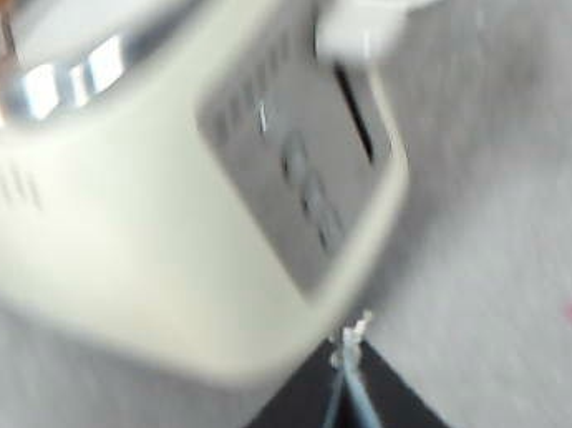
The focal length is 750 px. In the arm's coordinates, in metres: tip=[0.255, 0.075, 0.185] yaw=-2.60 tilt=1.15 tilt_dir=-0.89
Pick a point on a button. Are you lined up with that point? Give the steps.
Button: pixel (353, 30)
Spot straight below the gripper: below the picture
Gap right in the picture ~ -0.009 m
Gap up in the picture ~ 0.146 m
Picture right, in the arm's axes = (cos(yaw), sin(yaw)) = (cos(-2.60), sin(-2.60)) = (-0.857, -0.516)
Picture up, in the arm's axes = (-sin(yaw), cos(yaw)) = (0.516, -0.857)
Move = gap right * picture right + gap up * picture up = -0.009 * (-0.857, -0.516) + 0.146 * (0.516, -0.857) = (0.083, -0.120) m
Target = tip + move = (0.255, 0.075) + (0.083, -0.120) = (0.338, -0.045) m
Length of the move = sqrt(0.083**2 + (-0.120)**2) = 0.146 m
Lined up (within 0.02 m)? 0.146 >= 0.02, so no
